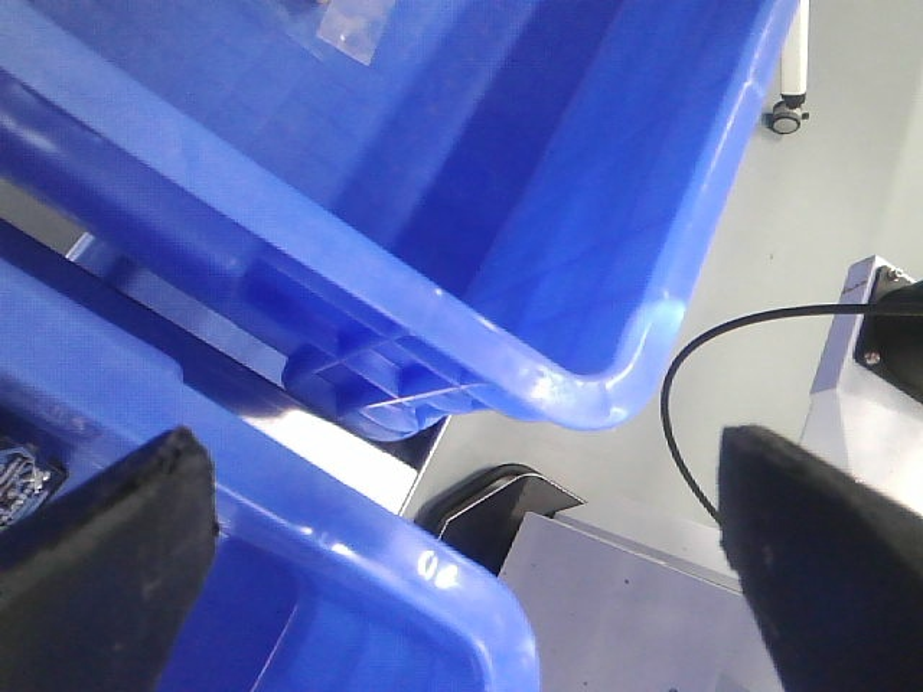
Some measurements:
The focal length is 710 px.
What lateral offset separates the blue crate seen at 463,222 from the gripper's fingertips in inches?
right 0.2
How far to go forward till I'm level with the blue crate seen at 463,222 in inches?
11.0
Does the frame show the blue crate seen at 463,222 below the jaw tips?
no
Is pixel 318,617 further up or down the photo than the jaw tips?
down
